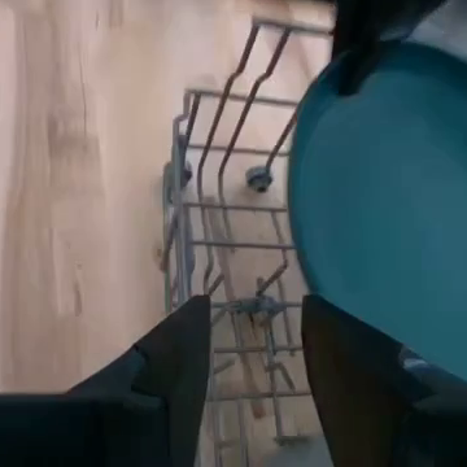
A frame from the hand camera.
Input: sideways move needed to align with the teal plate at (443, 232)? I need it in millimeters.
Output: 105 right
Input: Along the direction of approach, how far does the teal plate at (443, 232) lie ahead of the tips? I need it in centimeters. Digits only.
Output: 10.5
